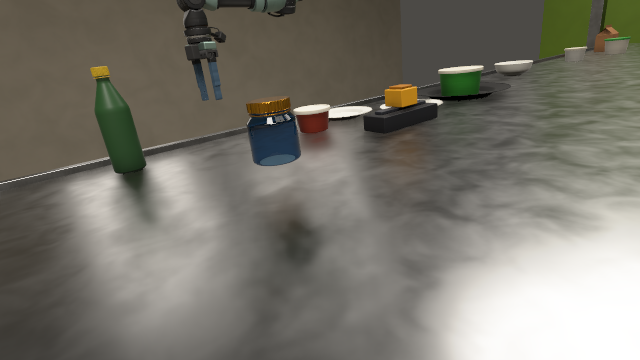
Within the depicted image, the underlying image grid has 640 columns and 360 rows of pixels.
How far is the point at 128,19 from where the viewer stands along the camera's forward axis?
4280 millimetres

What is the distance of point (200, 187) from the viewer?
550mm

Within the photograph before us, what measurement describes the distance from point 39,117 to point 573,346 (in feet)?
16.823

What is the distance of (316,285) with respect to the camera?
283 millimetres

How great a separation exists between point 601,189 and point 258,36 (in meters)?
5.515

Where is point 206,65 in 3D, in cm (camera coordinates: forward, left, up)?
(493.4, 161.3, 162.7)

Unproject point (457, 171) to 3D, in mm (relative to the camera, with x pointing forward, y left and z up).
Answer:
(486, -193, 12)

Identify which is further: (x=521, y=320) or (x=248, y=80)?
(x=248, y=80)

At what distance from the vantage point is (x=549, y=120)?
0.688 meters

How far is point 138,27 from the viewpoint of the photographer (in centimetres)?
435.9

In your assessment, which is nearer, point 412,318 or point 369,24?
point 412,318

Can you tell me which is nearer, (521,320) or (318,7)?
(521,320)

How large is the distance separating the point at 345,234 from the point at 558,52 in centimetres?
544.2

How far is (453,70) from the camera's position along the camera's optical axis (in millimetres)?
1016

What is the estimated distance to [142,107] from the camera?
457.5 centimetres

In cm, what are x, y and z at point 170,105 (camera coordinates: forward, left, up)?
(477.0, 205.4, 102.3)

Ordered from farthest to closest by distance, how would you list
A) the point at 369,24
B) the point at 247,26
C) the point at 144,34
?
the point at 369,24, the point at 247,26, the point at 144,34

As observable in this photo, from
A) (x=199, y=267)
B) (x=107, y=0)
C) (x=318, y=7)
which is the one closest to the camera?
(x=199, y=267)

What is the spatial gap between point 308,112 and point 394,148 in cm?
26.0

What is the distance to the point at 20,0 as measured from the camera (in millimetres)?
3688

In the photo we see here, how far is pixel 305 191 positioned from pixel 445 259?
23.1 cm

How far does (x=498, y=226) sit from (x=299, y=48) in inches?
230.72

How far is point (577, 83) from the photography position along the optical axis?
41.82 inches
